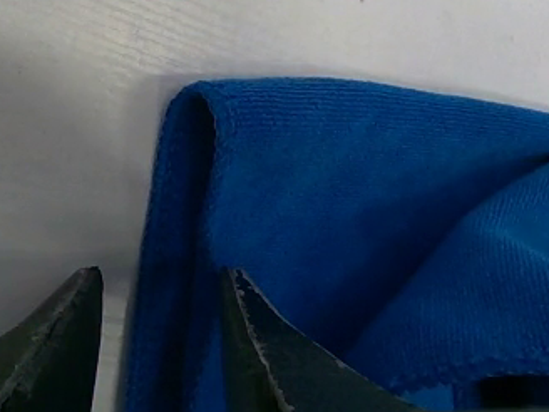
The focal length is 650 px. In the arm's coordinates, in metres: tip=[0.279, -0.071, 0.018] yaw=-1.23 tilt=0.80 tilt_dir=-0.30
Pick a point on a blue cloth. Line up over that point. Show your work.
Blue cloth: at (456, 242)
Where the gripper would land: (148, 267)
Offset right in the image ≈ 0.085 m
Offset up in the image ≈ -0.003 m
Image right, in the arm's axes = (cos(yaw), sin(yaw)) = (cos(-1.23), sin(-1.23)) = (0.334, -0.942)
Image up, in the arm's axes = (-sin(yaw), cos(yaw)) = (0.942, 0.334)
Move = offset right × image right + offset up × image up = 0.085 × (0.334, -0.942) + (-0.003) × (0.942, 0.334) = (0.026, -0.081) m
New position = tip + move = (0.279, -0.071) + (0.026, -0.081) = (0.305, -0.152) m
Distance to move = √(0.026² + (-0.081)²) = 0.085 m
Lined up to begin with (within 0.02 m)? 0.085 ≥ 0.02, so no
